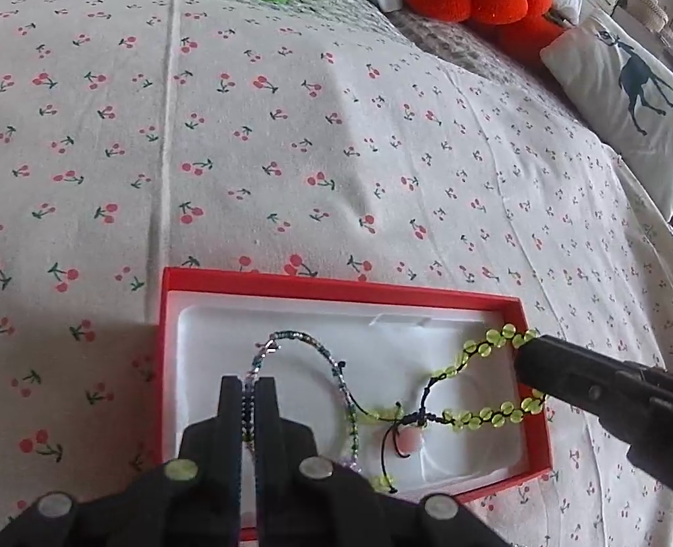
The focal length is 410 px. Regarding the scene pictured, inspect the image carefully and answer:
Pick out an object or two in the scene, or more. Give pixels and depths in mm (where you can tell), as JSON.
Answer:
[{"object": "red box", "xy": [329, 288], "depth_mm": 161}, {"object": "thin dark beaded bracelet", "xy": [308, 344]}, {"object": "yellow-green beaded bracelet", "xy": [481, 415]}]

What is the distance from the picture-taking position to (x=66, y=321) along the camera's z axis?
0.150 m

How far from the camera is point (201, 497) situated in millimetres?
69

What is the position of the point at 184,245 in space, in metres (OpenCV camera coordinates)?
(-0.076, -0.015, 0.194)

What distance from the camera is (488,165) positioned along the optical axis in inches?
14.32

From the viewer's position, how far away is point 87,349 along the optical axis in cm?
15.0

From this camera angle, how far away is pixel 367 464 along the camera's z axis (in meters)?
0.149

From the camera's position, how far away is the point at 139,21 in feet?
0.784

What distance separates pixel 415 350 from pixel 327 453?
0.211ft

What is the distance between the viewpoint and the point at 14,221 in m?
0.158

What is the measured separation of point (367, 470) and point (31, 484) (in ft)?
0.446

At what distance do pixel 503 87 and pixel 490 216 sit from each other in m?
0.247

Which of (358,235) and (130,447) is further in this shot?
(358,235)

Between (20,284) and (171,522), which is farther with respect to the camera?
(20,284)

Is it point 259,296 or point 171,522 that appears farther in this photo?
point 259,296

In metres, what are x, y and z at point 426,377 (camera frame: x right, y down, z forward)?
(0.043, 0.047, 0.180)

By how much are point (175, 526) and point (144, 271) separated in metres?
0.146

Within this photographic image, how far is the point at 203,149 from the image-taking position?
0.775 ft
